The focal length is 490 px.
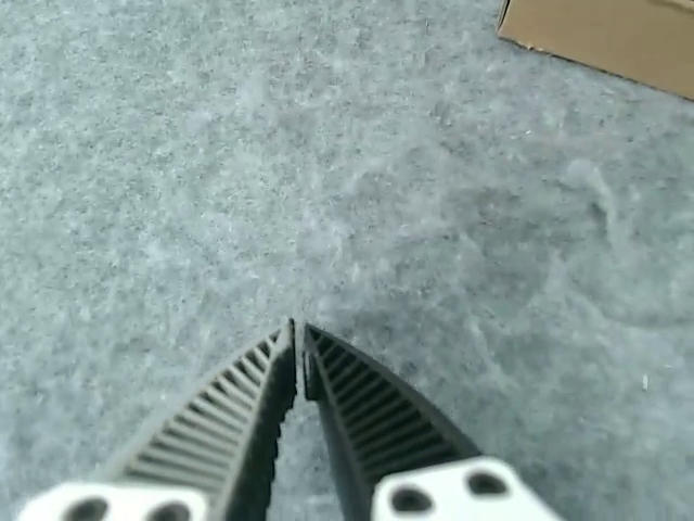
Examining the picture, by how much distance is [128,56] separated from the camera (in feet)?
0.646

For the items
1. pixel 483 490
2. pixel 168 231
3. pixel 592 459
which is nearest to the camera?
pixel 483 490

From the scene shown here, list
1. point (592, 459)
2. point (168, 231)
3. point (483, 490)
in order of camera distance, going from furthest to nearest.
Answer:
point (168, 231) → point (592, 459) → point (483, 490)

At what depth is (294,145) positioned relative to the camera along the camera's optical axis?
0.177 meters

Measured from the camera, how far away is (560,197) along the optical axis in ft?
0.532

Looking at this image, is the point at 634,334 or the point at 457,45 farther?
the point at 457,45

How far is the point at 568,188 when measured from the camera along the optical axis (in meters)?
0.163

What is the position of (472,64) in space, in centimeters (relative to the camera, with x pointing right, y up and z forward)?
(4.6, 7.3, 17.9)

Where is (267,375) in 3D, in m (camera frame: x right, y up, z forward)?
(-0.017, -0.024, 0.105)

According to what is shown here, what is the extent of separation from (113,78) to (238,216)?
8.2cm

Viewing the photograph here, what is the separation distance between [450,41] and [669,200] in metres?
0.094

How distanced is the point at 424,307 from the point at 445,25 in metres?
0.109

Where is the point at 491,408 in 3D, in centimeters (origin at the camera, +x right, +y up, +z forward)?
(4.3, -4.3, 14.4)

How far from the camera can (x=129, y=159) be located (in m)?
0.183

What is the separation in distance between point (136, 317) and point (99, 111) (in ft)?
0.282

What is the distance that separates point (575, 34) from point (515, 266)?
0.088m

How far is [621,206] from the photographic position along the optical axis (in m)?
0.159

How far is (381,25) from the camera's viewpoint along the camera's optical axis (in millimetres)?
187

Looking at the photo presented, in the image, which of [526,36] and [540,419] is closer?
[540,419]

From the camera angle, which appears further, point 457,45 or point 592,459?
point 457,45

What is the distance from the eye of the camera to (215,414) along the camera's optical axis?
9.3cm

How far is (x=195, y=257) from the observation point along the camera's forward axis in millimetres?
168

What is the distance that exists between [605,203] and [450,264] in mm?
54
